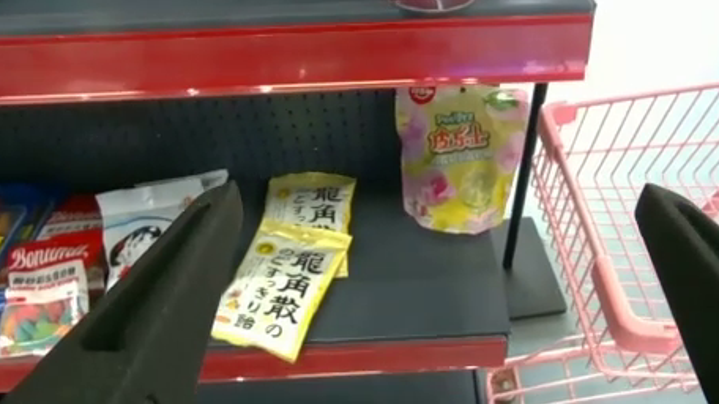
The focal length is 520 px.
Q1. quick q: point (718, 376) under 6 inches from the cam?
A: Yes
B: No
A1. A

Q2. Point (164, 209) and point (246, 396): which one is nearer to the camera?
A: point (246, 396)
B: point (164, 209)
A2. B

Q3. Roughly how much farther back than point (178, 22) is point (54, 199)?
A: 34.2 inches
B: 19.7 inches
C: 59.6 inches
D: 11.3 inches
A3. B

Q4. Is point (346, 228) nearer the camera than point (254, 396) is?
A: No
B: Yes
A4. B

Q5. How far apart are point (246, 396) and point (718, 376) in real space, point to point?
A: 19.5 inches
B: 39.5 inches
C: 162.7 inches
D: 80.2 inches
A5. B

